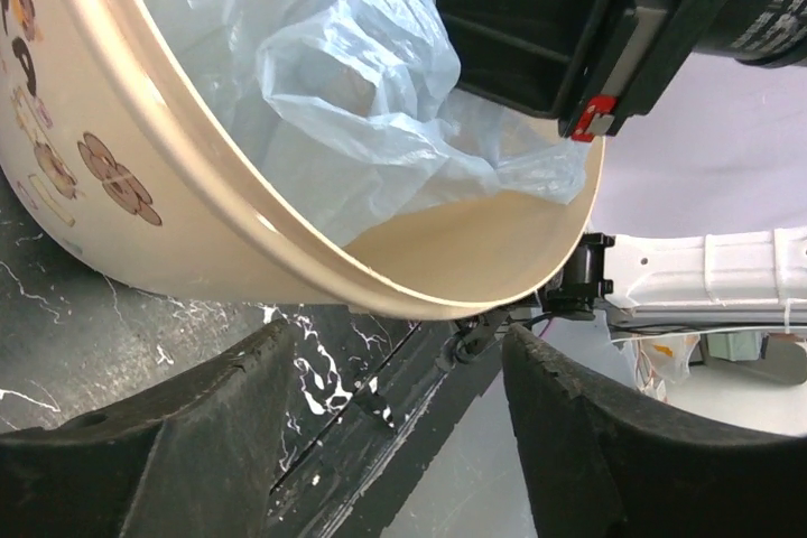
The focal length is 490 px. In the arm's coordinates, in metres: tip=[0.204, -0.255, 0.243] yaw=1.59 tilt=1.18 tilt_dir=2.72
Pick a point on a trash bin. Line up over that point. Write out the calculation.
Trash bin: pixel (133, 178)
Spot straight below the gripper: (139, 330)
Error right in the image ~ -0.065 m
Error up in the image ~ 0.042 m
Image right, in the arm's axes = (cos(yaw), sin(yaw)) = (cos(1.59), sin(1.59)) = (-0.019, 1.000)
Image up, in the arm's axes = (-sin(yaw), cos(yaw)) = (-1.000, -0.019)
Move = error right * image right + error up * image up = -0.065 * (-0.019, 1.000) + 0.042 * (-1.000, -0.019) = (-0.041, -0.066) m
Goal = tip + move = (0.204, -0.255) + (-0.041, -0.066) = (0.163, -0.321) m
Length of the move = sqrt((-0.041)**2 + (-0.066)**2) = 0.078 m
Lined up before moving (within 0.02 m)? 0.078 >= 0.02, so no
